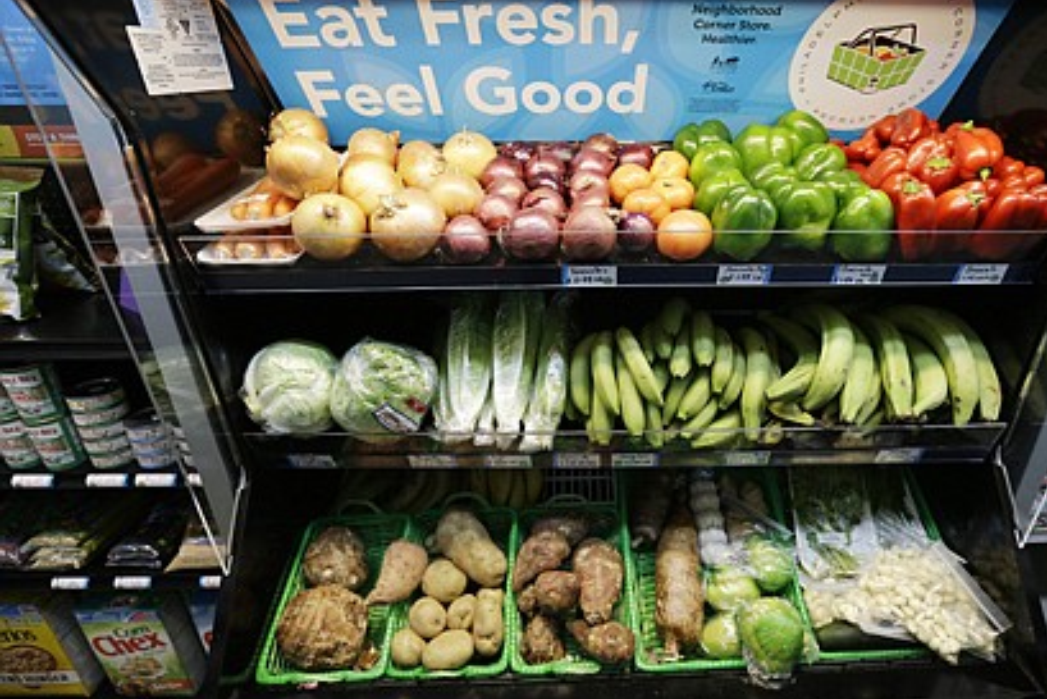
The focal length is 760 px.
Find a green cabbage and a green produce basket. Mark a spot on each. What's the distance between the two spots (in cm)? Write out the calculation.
Green cabbage: pixel (382, 387), depth ≈ 117.1 cm
Green produce basket: pixel (651, 587), depth ≈ 136.7 cm
Offset in the image plane ≈ 57.0 cm
Depth offset = 136.7 - 117.1 = 19.6 cm
Total distance = √(offset in the image plane² + depth offset²) = √(57.0² + 19.6²) = 60.3 cm
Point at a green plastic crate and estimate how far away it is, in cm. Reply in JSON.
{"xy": [400, 610], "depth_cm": 131.5}
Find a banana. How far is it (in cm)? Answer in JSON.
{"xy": [945, 354], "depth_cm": 126.9}
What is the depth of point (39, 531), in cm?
160.1
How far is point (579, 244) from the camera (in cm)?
108.2
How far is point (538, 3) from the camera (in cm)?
119.6
